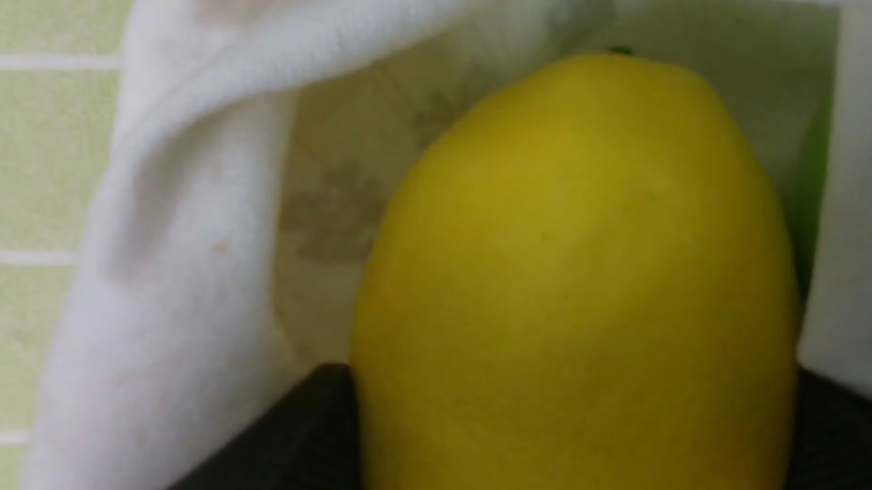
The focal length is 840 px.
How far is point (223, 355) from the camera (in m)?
0.108
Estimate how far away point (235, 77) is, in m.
0.103
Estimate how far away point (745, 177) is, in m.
0.109
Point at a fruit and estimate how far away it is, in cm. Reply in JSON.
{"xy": [578, 318], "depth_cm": 9.6}
